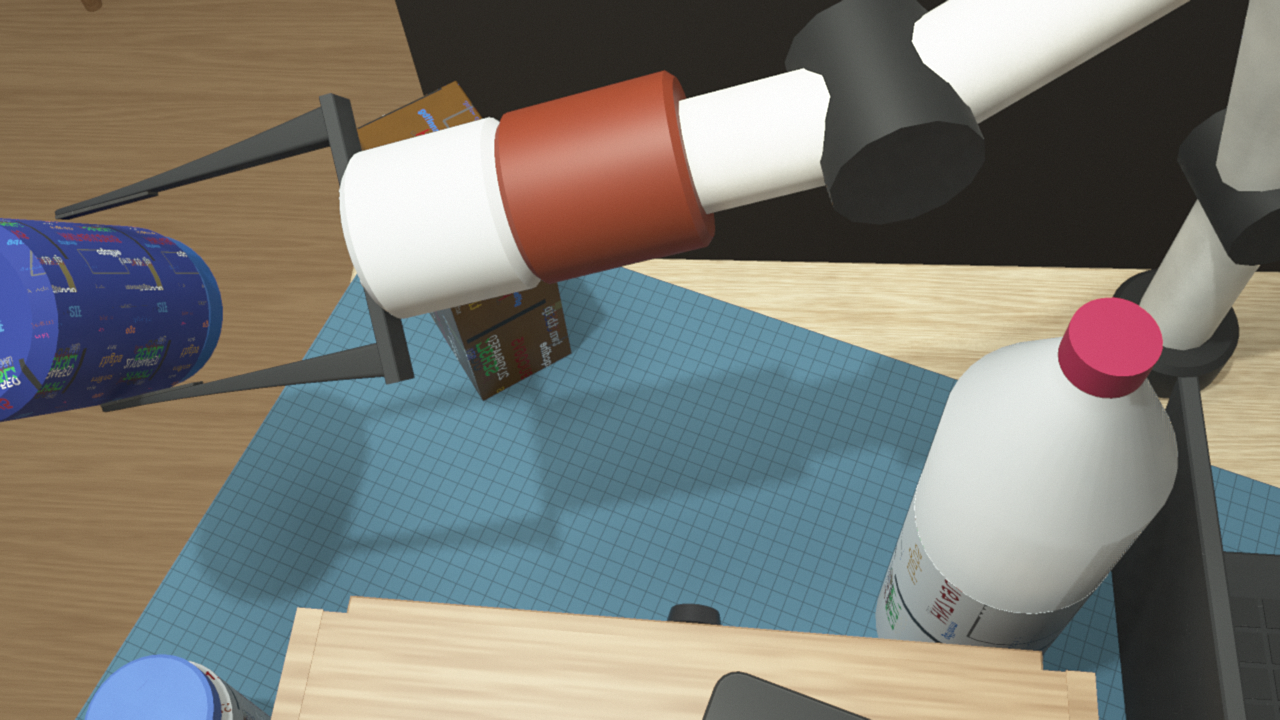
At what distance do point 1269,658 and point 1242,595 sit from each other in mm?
35

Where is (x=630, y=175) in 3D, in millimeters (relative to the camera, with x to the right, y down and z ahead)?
(-3, -64, 439)

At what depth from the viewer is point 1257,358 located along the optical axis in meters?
0.755

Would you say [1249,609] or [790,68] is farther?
[1249,609]

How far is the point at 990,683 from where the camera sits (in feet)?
1.641

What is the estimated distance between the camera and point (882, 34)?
435 millimetres

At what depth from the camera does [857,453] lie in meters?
0.738

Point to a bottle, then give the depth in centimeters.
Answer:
[1033,486], 45.3 centimeters

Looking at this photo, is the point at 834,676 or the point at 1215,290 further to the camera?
the point at 1215,290

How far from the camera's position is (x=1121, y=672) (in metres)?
0.666

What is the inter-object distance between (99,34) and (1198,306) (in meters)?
1.863

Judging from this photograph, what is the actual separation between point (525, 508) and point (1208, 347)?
403 millimetres

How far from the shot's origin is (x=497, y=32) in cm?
96.4

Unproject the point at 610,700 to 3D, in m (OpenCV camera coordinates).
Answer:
(-0.012, 0.136, 0.505)

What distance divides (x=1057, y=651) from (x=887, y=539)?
107 mm

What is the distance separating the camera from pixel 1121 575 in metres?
0.662

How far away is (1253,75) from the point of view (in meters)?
0.530

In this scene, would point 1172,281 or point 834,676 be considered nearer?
point 834,676
